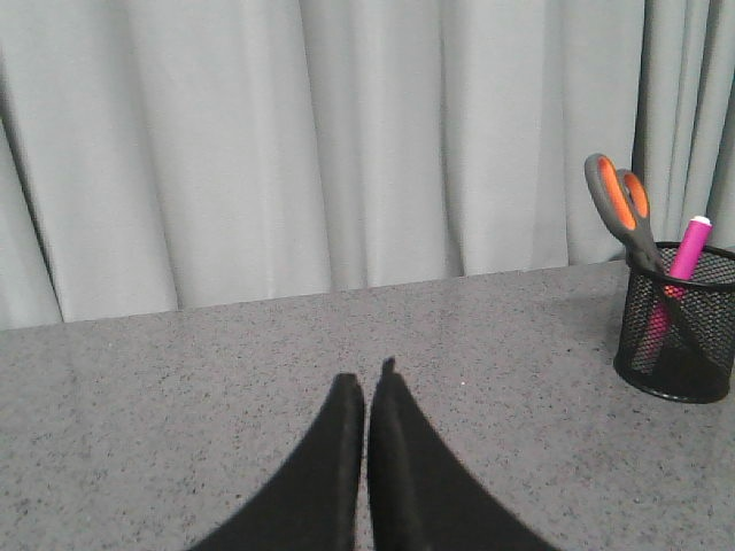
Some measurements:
**Question:** From where the camera sits, does the surface at (191, 207) lie nearer than the surface at (254, 361)?
**Answer:** No.

**Question:** Give me the depth of the surface at (141, 339). (in centimeters) Roughly is fine. Reply in plain English.
**Answer:** The distance between the lens and the surface at (141, 339) is 51 centimetres.

**Question:** Camera-to-surface at (182, 400) range in centimeters? Roughly is fine. Reply in plain English.
**Answer:** Along the camera's viewing axis, the surface at (182, 400) is 43 centimetres out.

**Question:** Tell me if the surface at (647, 454) is farther away than the surface at (386, 48).
**Answer:** No.

